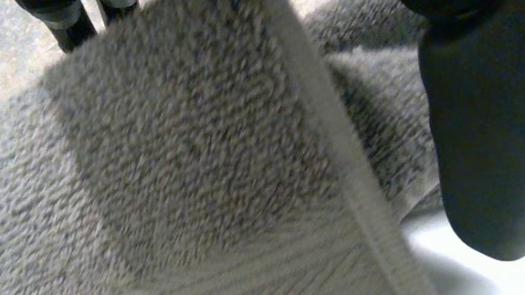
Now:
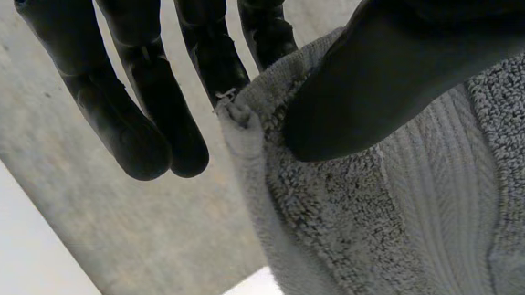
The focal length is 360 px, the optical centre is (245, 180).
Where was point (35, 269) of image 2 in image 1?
out of view
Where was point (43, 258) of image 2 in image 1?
out of view
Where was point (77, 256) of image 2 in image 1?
out of view
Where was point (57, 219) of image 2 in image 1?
out of view
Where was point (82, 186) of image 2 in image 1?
out of view
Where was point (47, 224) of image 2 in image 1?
out of view
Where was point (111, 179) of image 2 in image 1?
out of view
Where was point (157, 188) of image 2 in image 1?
out of view
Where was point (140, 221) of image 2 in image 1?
out of view
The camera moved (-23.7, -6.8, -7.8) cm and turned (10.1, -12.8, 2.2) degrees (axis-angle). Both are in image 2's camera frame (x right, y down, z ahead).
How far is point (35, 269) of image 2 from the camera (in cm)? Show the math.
In image 1: out of view, so can't triangulate
Estimated depth ≈ 50.7 cm
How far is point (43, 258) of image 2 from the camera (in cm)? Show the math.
In image 1: out of view, so can't triangulate
Estimated depth ≈ 54.1 cm
